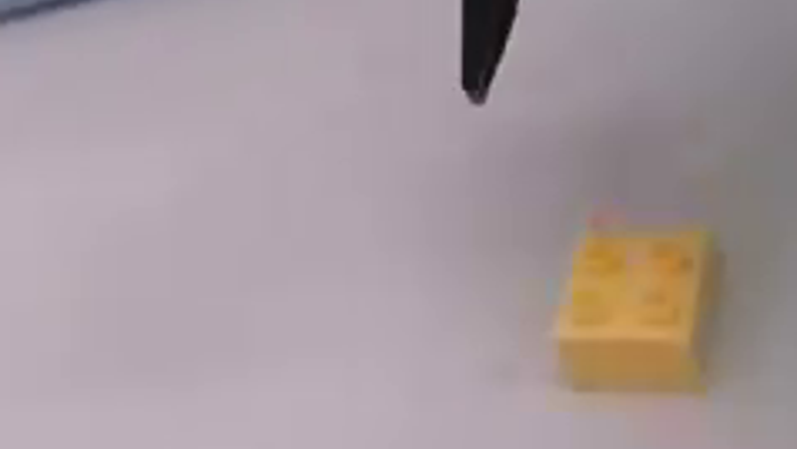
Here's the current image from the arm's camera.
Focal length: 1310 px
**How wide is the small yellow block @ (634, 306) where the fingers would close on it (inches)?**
1.3 in

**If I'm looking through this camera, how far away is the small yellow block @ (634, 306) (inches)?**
12.0 in

